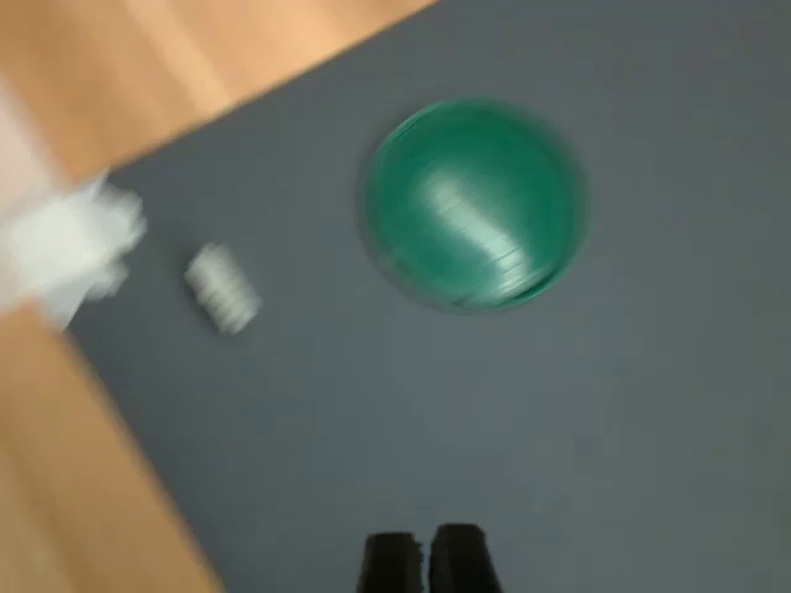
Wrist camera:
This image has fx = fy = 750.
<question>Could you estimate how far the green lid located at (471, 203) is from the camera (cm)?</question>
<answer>About 30.5 cm.</answer>
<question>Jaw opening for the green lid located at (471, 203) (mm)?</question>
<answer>About 93 mm.</answer>
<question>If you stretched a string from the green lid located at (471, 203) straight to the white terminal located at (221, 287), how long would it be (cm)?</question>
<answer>About 10.5 cm.</answer>
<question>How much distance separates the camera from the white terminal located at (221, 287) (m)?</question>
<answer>About 0.270 m.</answer>
